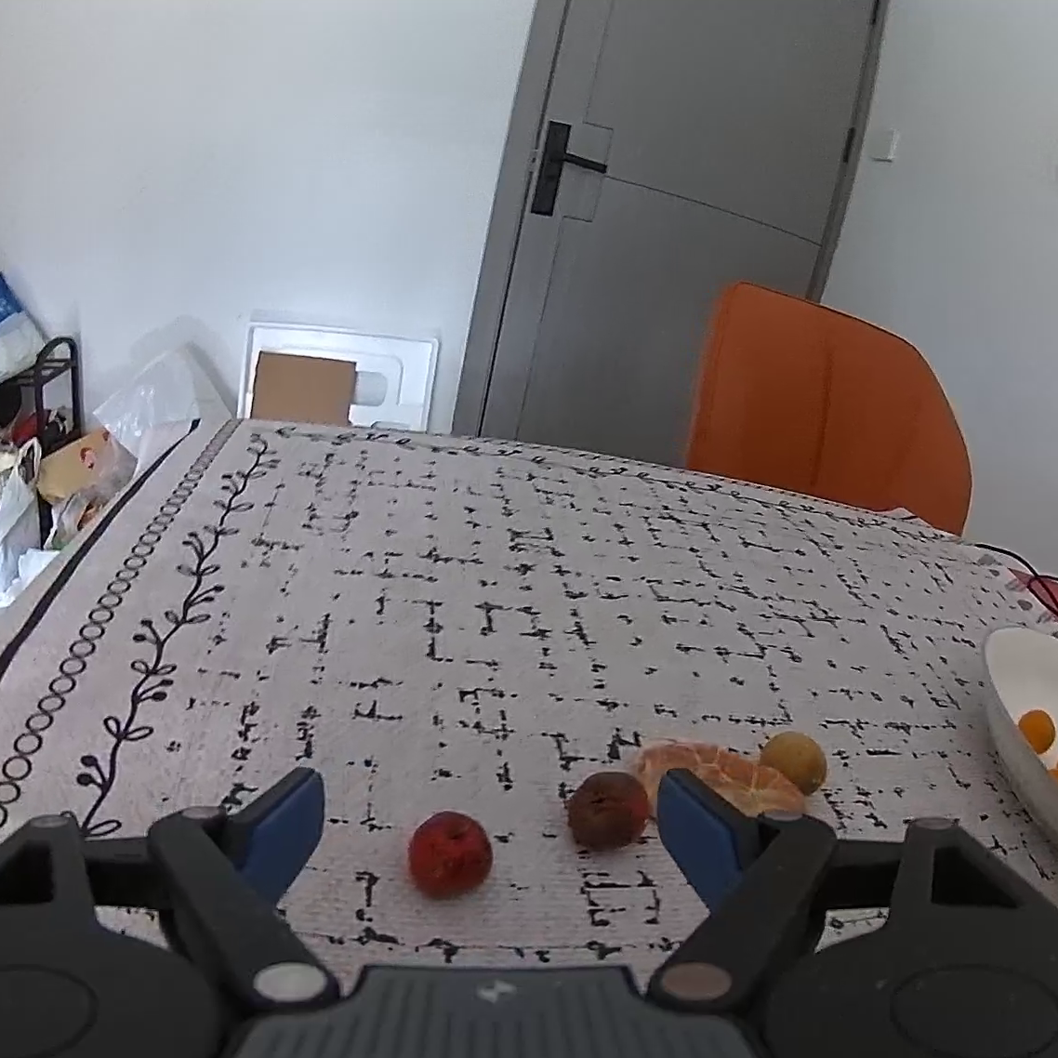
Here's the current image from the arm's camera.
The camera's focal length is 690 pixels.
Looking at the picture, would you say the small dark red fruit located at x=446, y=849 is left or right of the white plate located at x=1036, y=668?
left
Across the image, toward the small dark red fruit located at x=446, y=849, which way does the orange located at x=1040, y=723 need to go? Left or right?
left
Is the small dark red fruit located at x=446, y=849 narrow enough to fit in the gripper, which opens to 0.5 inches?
no
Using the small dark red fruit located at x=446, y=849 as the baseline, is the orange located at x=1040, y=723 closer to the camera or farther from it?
farther
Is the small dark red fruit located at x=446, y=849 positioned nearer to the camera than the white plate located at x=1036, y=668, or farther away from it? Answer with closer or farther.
closer
